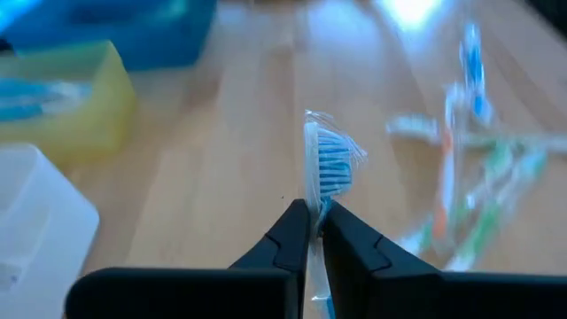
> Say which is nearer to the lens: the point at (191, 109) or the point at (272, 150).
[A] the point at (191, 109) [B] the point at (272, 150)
B
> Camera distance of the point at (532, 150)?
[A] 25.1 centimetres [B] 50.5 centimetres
A
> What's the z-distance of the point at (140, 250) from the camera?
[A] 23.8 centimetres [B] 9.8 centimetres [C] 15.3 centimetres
A
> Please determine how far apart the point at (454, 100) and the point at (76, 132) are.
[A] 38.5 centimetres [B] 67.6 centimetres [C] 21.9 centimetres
A
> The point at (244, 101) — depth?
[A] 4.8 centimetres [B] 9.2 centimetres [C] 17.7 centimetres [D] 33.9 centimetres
D
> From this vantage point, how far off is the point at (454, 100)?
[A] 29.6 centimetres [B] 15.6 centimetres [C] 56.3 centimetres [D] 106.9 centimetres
A
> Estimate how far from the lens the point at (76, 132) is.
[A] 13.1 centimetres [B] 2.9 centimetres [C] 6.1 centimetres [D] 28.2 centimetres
D
